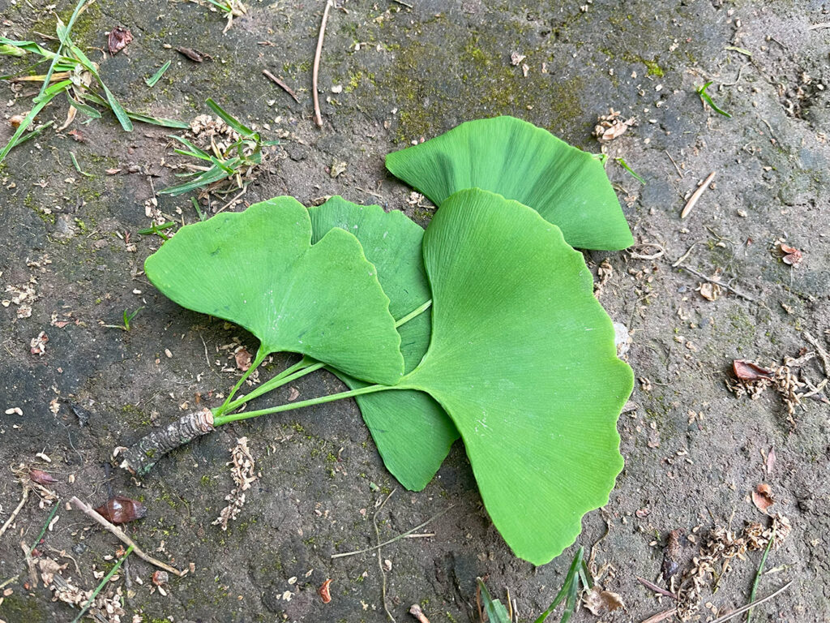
**How far away from the viewer does the fan-shaped leaf seen at (521, 369) sit?**
Approx. 15.6 centimeters.

**In this picture, how far from the camera is the dead leaf fragment seen at (122, 509)?**
Approx. 15.4 centimeters.

**Which is nearer to us in this shot, the spot at pixel (557, 61) or the cluster of ginkgo leaves seen at (471, 330)?**
The cluster of ginkgo leaves seen at (471, 330).

**How far away from the viewer does the leaf stem seen at (298, 405) sit?**
Approx. 15.6 centimeters.

